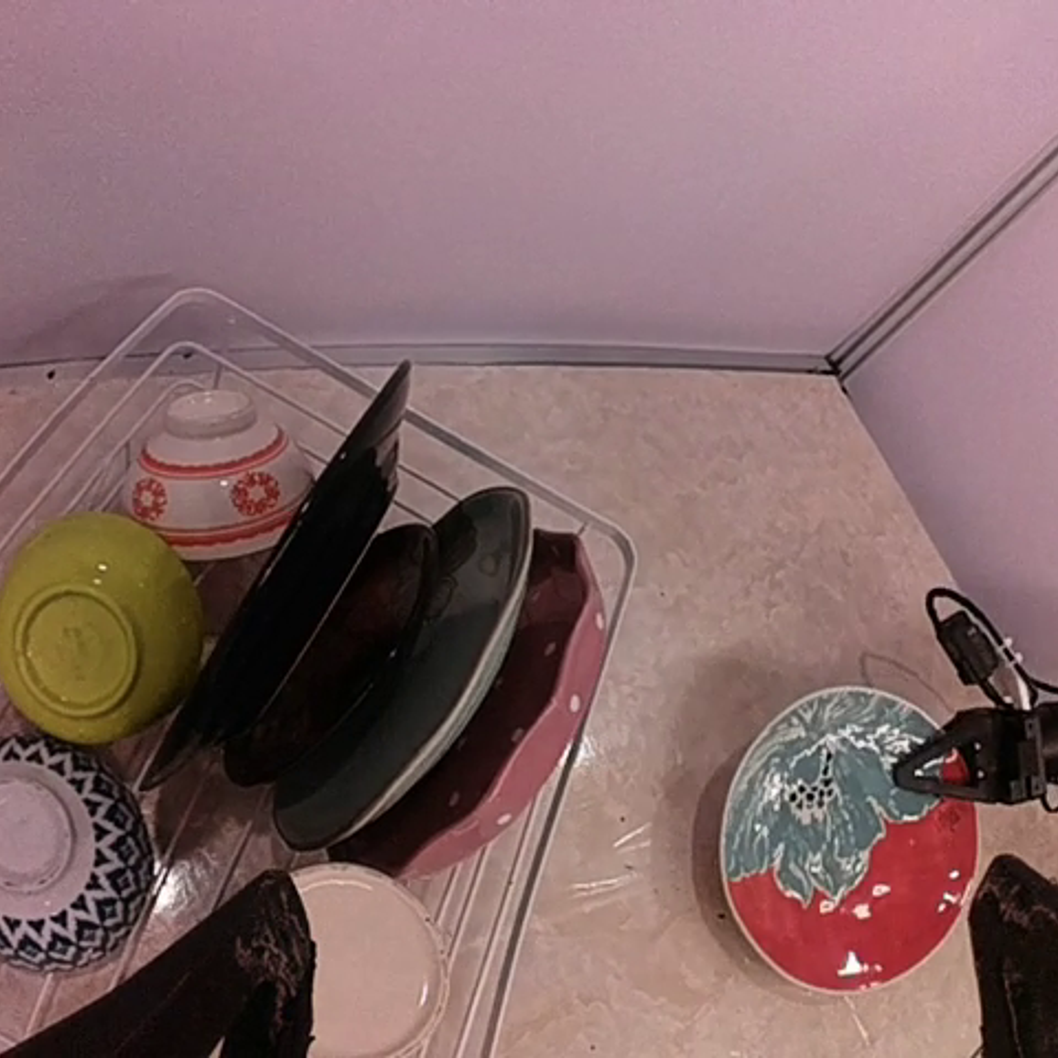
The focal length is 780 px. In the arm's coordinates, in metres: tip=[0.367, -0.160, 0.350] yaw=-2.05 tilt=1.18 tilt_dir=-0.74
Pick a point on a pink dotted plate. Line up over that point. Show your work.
Pink dotted plate: pixel (505, 754)
Where the gripper would land: (353, 973)
Gap right in the image ≈ 0.044 m
Gap up in the image ≈ 0.085 m
Image right, in the arm's axes = (cos(yaw), sin(yaw)) = (cos(-2.05), sin(-2.05)) = (-0.461, -0.887)
Image up, in the arm's axes = (-sin(yaw), cos(yaw)) = (0.887, -0.461)
Move = gap right × image right + gap up × image up = 0.044 × (-0.461, -0.887) + 0.085 × (0.887, -0.461) = (0.055, -0.078) m
Goal = tip + move = (0.367, -0.160) + (0.055, -0.078) = (0.422, -0.238) m
Distance to move = √(0.055² + (-0.078)²) = 0.095 m
Lined up already (within 0.02 m)? 0.095 ≥ 0.02, so no
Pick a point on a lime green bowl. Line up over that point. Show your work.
Lime green bowl: pixel (100, 622)
Where the gripper would land: (353, 973)
Gap right in the image ≈ -0.123 m
Gap up in the image ≈ 0.124 m
Image right, in the arm's axes = (cos(yaw), sin(yaw)) = (cos(-2.05), sin(-2.05)) = (-0.461, -0.887)
Image up, in the arm's axes = (-sin(yaw), cos(yaw)) = (0.887, -0.461)
Move = gap right × image right + gap up × image up = -0.123 × (-0.461, -0.887) + 0.124 × (0.887, -0.461) = (0.167, 0.052) m
Goal = tip + move = (0.367, -0.160) + (0.167, 0.052) = (0.534, -0.108) m
Distance to move = √(0.167² + 0.052²) = 0.175 m
Lined up already (within 0.02 m)? 0.175 ≥ 0.02, so no
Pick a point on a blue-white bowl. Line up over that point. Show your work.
Blue-white bowl: pixel (40, 843)
Where the gripper would land: (353, 973)
Gap right in the image ≈ -0.127 m
Gap up in the image ≈ 0.029 m
Image right, in the arm's axes = (cos(yaw), sin(yaw)) = (cos(-2.05), sin(-2.05)) = (-0.461, -0.887)
Image up, in the arm's axes = (-sin(yaw), cos(yaw)) = (0.887, -0.461)
Move = gap right × image right + gap up × image up = -0.127 × (-0.461, -0.887) + 0.029 × (0.887, -0.461) = (0.084, 0.099) m
Goal = tip + move = (0.367, -0.160) + (0.084, 0.099) = (0.451, -0.061) m
Distance to move = √(0.084² + 0.099²) = 0.130 m
Lined up already (within 0.02 m)? 0.130 ≥ 0.02, so no
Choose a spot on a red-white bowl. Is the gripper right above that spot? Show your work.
Red-white bowl: pixel (221, 479)
Where the gripper would land: (353, 973)
Gap right in the image ≈ -0.091 m
Gap up in the image ≈ 0.211 m
Image right, in the arm's axes = (cos(yaw), sin(yaw)) = (cos(-2.05), sin(-2.05)) = (-0.461, -0.887)
Image up, in the arm's axes = (-sin(yaw), cos(yaw)) = (0.887, -0.461)
Move = gap right × image right + gap up × image up = -0.091 × (-0.461, -0.887) + 0.211 × (0.887, -0.461) = (0.229, -0.017) m
Goal = tip + move = (0.367, -0.160) + (0.229, -0.017) = (0.596, -0.177) m
Distance to move = √(0.229² + (-0.017)²) = 0.230 m
Lined up (within 0.02 m)? 0.230 ≥ 0.02, so no
